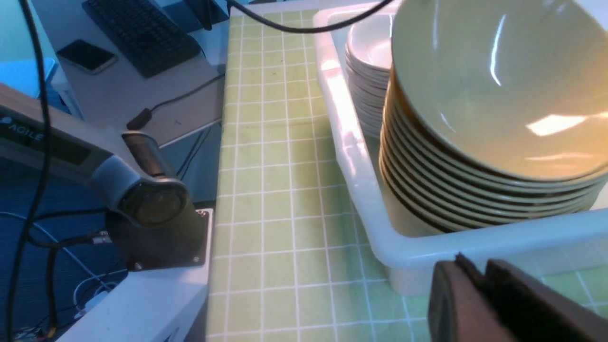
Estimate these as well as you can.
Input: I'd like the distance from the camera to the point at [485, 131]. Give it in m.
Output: 0.369 meters.
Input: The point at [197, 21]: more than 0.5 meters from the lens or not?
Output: Yep.
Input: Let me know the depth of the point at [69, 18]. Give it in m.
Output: 1.062 meters.
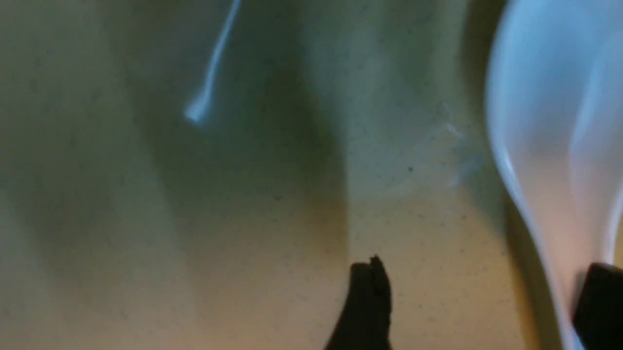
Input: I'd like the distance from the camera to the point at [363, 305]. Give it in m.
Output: 0.093 meters.
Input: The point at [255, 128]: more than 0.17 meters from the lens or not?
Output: Nope.
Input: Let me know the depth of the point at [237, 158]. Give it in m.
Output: 0.140 meters.
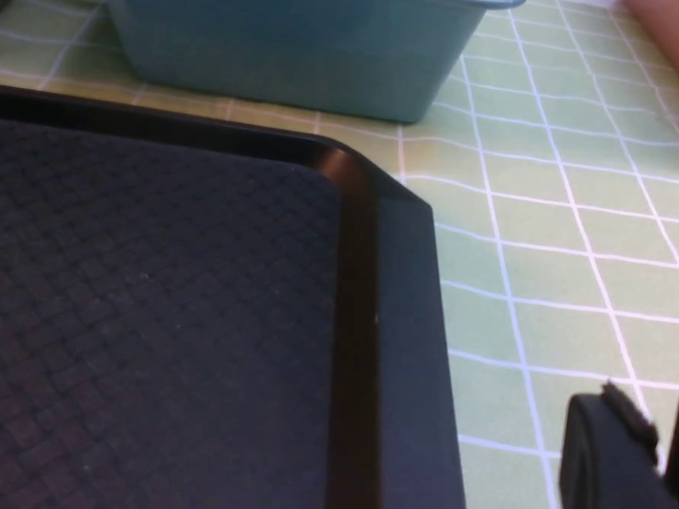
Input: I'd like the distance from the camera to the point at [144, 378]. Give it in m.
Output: 0.242 meters.
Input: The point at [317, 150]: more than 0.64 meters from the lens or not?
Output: Nope.
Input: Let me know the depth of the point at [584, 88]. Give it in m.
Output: 0.438 meters.
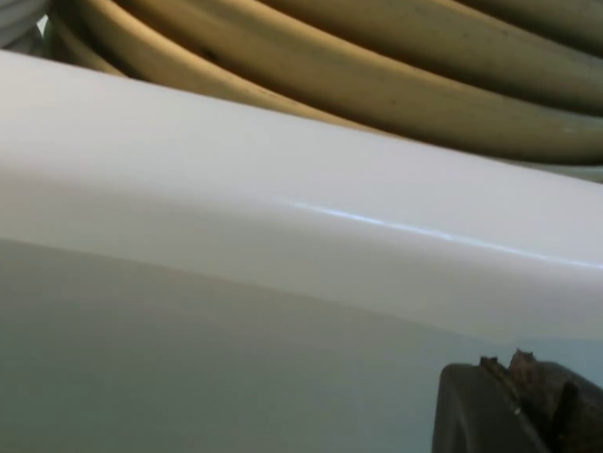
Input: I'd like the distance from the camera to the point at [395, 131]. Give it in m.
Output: 0.179 meters.
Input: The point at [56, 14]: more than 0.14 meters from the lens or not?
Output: Yep.
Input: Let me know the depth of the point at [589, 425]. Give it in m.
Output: 0.096 meters.
